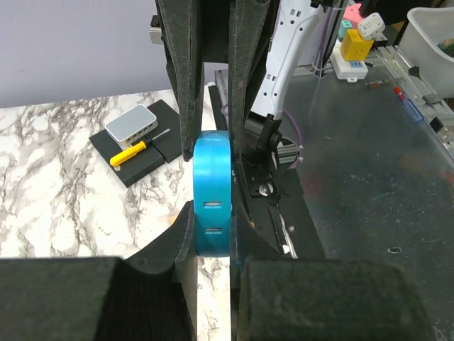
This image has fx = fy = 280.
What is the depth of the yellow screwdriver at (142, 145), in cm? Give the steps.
Actual size ≈ 14.9 cm
Opposite edges: (111, 164), (169, 129)
Apparent size = √((169 - 111)² + (164 - 129)²) = 68 px
Distance = focal length × actual size / apparent size = 280 × 14.9 / 68 = 61.4 cm
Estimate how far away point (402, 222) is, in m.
0.56
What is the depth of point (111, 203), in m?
0.58
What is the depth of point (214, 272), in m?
0.51
